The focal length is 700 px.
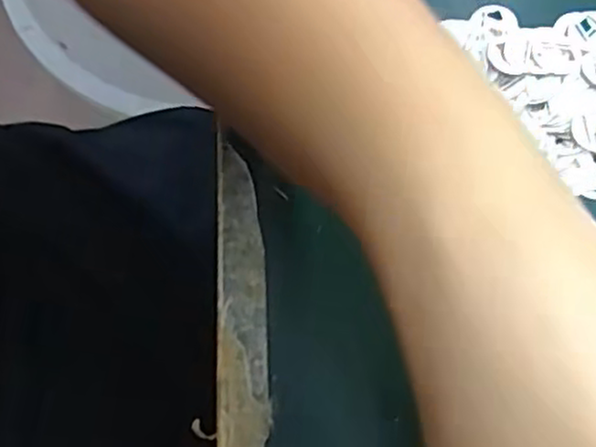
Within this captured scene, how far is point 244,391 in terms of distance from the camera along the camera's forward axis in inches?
9.37

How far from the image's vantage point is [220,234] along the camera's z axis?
10.15 inches

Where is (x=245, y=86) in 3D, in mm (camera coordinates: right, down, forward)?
(-15, -39, 208)

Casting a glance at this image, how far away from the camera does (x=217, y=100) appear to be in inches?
8.90

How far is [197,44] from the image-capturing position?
23.2 centimetres

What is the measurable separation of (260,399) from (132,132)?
0.298 m

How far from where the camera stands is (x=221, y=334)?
0.246 metres

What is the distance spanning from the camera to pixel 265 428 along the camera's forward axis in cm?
23.3

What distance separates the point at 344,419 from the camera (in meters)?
0.248

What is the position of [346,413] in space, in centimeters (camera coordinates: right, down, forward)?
(1.7, 6.7, 24.9)

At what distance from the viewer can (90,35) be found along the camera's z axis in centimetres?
67.0

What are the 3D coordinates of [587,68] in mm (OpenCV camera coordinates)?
(106, -58, 246)

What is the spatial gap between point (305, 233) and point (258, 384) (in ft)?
0.179

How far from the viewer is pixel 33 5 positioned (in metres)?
0.668
